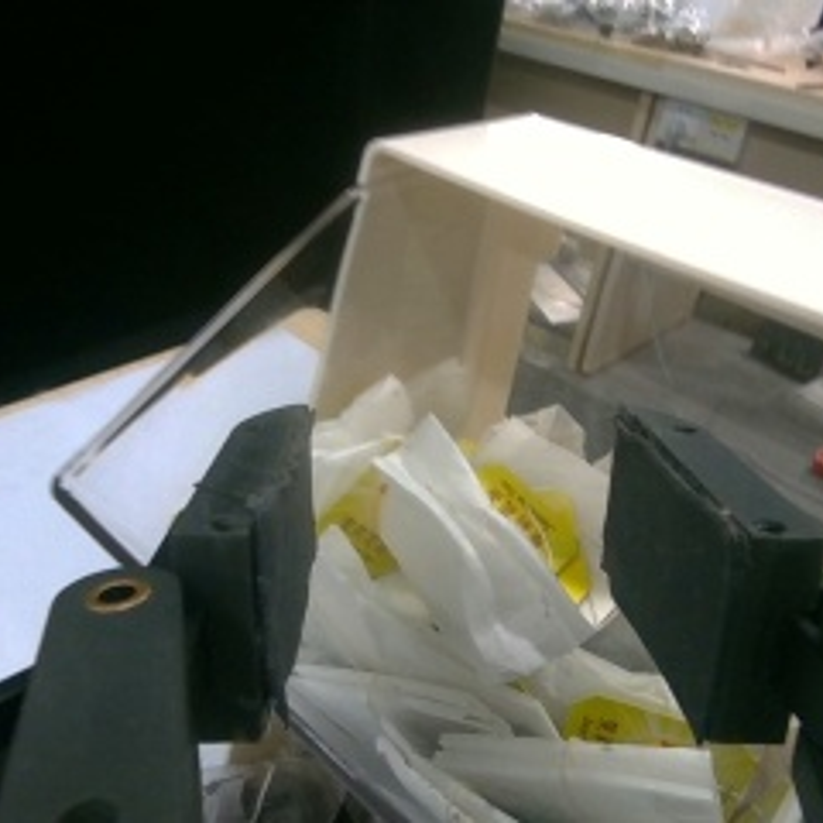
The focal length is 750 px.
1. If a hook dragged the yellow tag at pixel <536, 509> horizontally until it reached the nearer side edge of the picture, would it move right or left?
right
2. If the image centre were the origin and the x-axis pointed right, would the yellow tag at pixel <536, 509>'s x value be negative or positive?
positive
